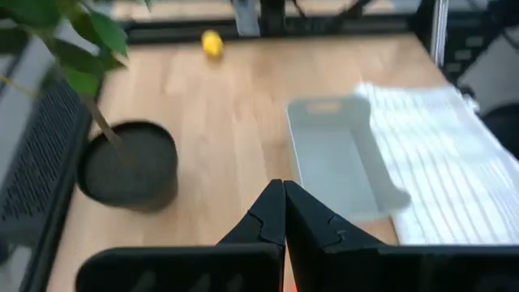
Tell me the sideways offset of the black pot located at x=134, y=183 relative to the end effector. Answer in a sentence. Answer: Measured left/right from the fingertips, the black pot located at x=134, y=183 sits 16.6 centimetres left.
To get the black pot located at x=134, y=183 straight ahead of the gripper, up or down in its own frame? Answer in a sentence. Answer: In the end effector's frame, pointing straight at the black pot located at x=134, y=183 requires the gripper to move down.
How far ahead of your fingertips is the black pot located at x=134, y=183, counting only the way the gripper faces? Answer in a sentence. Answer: Moving straight along its axis, the tool tip reaches the level of the black pot located at x=134, y=183 after 18.7 centimetres.
